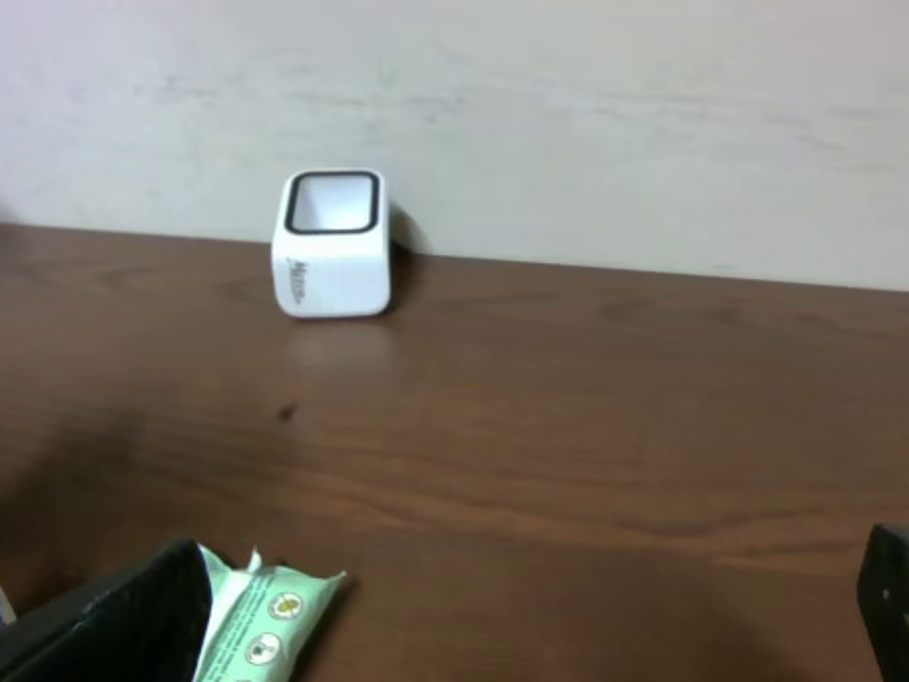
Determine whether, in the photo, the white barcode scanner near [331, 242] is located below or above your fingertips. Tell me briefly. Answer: The white barcode scanner near [331, 242] appears above the fingertips in the photo.
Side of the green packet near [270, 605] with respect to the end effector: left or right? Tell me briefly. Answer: The green packet near [270, 605] lies to the gripper's left.
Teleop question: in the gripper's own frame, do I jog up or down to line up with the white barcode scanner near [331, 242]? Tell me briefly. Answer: Move the gripper down.
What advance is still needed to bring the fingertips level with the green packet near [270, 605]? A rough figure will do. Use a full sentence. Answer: The axial distance from the jaws to the green packet near [270, 605] is 0.12 metres.
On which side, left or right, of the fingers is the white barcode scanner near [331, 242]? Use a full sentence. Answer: The lateral correction needed for the white barcode scanner near [331, 242] is to the left.
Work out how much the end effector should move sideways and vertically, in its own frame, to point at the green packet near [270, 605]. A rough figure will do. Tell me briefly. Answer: The gripper should go 0.10 metres left and 0.13 metres down.
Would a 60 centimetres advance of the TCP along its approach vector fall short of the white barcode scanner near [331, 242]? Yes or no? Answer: No
